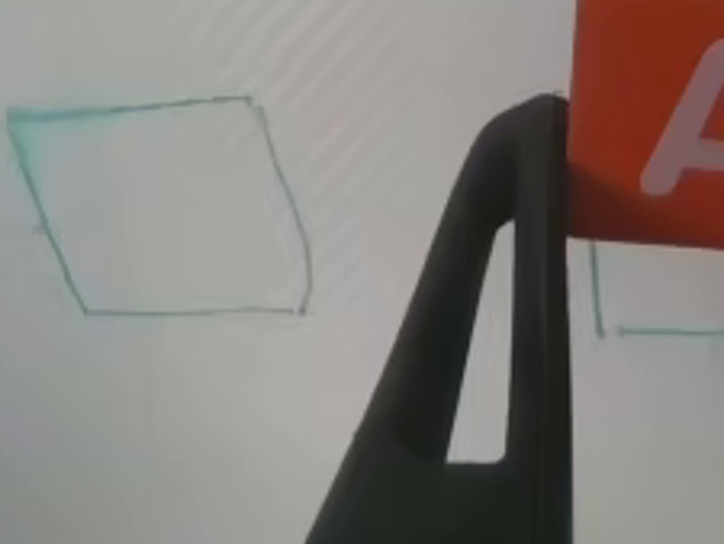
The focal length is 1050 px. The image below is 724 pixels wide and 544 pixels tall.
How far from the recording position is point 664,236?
4.30 inches

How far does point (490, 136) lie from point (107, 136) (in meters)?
0.142

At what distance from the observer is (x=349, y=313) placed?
242 millimetres

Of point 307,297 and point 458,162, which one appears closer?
point 458,162

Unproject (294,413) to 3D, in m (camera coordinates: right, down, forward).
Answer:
(-0.014, 0.032, 0.257)

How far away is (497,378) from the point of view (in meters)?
0.238

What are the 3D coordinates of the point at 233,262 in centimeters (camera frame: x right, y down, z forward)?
(-2.7, -0.3, 24.4)

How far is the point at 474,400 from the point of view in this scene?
0.242m

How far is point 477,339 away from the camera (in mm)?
235

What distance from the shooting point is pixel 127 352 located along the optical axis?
262 mm

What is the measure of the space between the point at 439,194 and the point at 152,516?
0.381 ft

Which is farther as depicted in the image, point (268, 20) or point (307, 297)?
point (307, 297)

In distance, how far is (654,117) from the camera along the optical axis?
0.340 ft

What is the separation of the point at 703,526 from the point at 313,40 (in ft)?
0.463

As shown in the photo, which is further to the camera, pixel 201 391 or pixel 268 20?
pixel 201 391

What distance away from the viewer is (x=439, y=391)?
0.091 metres

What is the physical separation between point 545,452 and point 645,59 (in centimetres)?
4.3
